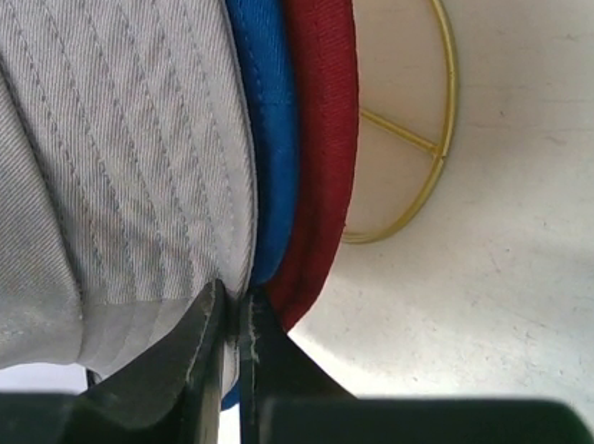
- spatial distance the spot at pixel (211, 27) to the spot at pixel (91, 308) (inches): 2.9
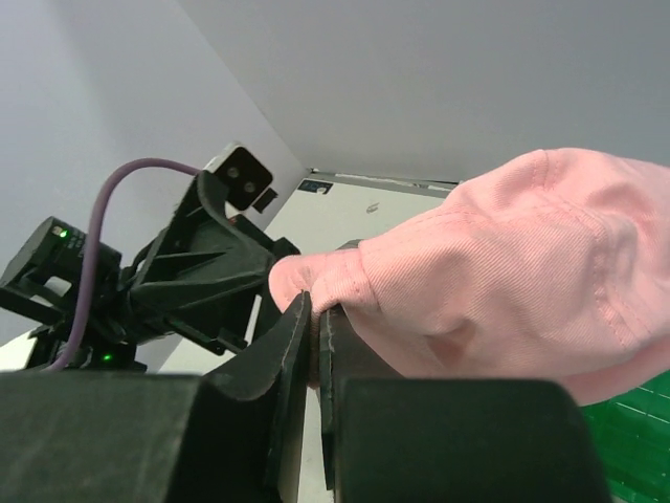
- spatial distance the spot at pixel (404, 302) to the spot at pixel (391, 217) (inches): 27.3
